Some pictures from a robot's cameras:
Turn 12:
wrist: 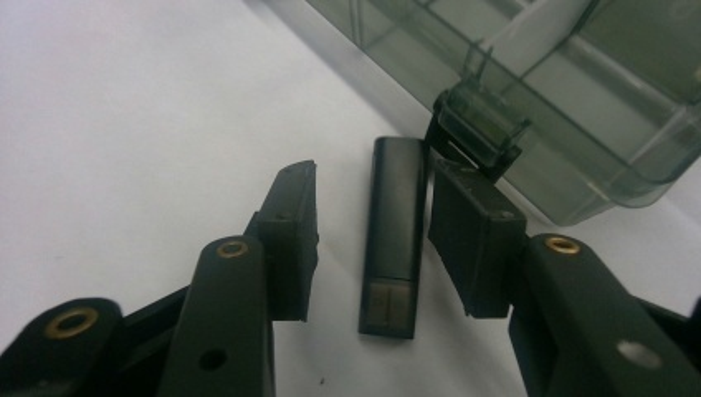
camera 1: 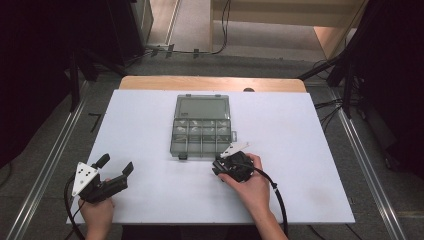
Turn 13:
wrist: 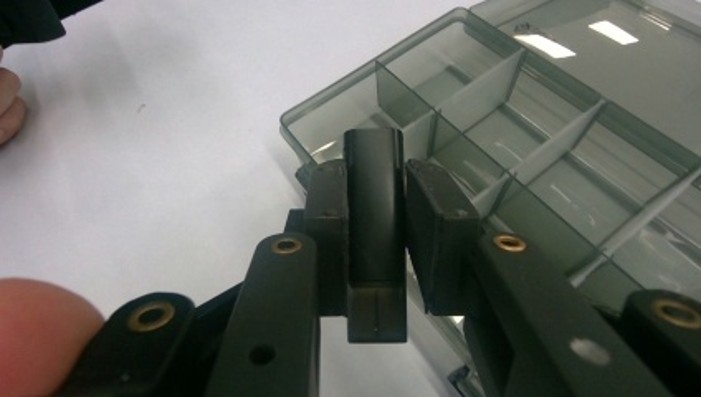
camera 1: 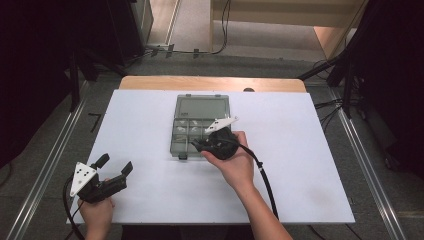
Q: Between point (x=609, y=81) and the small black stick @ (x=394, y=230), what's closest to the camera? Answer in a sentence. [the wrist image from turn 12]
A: Of the two, point (x=609, y=81) and the small black stick @ (x=394, y=230), the one nearest the camera is the small black stick @ (x=394, y=230).
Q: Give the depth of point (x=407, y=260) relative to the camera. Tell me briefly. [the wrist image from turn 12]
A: In camera coordinates, point (x=407, y=260) has a depth of 0.104m.
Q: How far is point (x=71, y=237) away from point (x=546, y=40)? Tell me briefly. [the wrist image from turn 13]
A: Point (x=546, y=40) lies at a distance from point (x=71, y=237) of about 0.331m.
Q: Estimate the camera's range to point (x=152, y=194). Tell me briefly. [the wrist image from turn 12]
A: Measured from the camera, point (x=152, y=194) is 0.126m away.
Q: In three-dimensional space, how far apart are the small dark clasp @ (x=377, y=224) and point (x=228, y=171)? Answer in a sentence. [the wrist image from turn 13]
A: The straight-line distance between the small dark clasp @ (x=377, y=224) and point (x=228, y=171) is 0.159m.
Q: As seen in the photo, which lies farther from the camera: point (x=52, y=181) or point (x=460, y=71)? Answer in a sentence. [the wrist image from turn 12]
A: Of point (x=52, y=181) and point (x=460, y=71), the camera is farther from point (x=52, y=181).
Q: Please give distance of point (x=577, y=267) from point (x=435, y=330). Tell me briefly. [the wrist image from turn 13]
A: distance from point (x=577, y=267) to point (x=435, y=330) is roughly 0.068m
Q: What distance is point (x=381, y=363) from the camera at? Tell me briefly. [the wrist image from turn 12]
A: The depth of point (x=381, y=363) is 0.104m.
